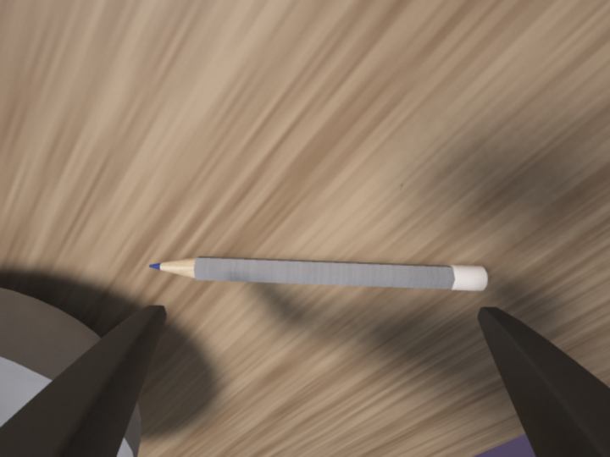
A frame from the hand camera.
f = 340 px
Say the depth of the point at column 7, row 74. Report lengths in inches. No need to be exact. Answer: 4 in
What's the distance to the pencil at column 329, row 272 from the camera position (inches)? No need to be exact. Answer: 5 in
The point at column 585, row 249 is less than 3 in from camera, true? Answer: No
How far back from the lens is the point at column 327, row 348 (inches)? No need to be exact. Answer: 7 in
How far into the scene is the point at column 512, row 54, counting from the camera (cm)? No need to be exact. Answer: 10 cm
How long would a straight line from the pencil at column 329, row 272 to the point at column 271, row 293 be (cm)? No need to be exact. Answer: 3 cm
